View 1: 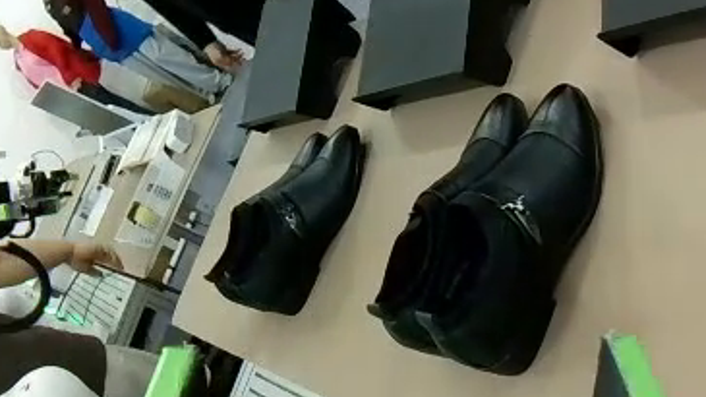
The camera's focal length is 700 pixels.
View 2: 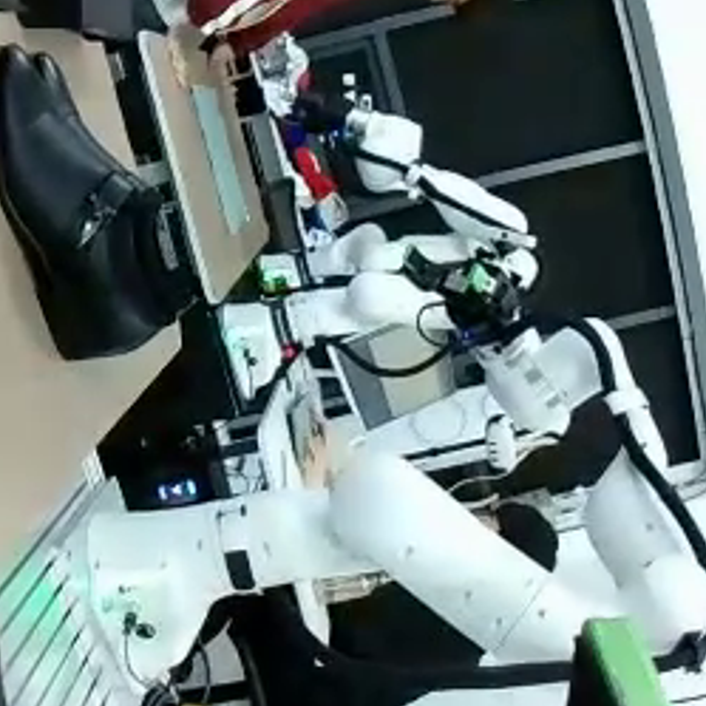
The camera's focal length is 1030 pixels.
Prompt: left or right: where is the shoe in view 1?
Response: Right

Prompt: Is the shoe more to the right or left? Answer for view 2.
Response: Left

